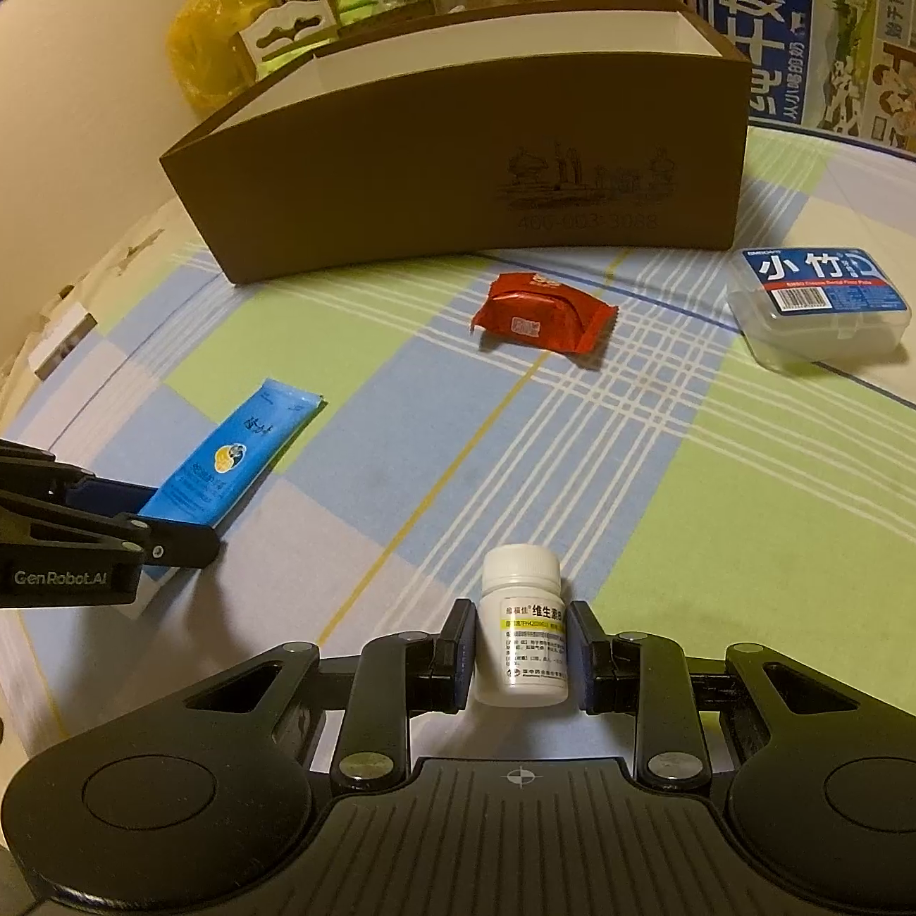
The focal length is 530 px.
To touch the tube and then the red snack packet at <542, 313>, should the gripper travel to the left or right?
Right.
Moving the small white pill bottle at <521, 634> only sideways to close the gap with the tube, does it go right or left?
Left.
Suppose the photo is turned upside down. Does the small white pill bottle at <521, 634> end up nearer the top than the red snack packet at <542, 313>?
Yes.
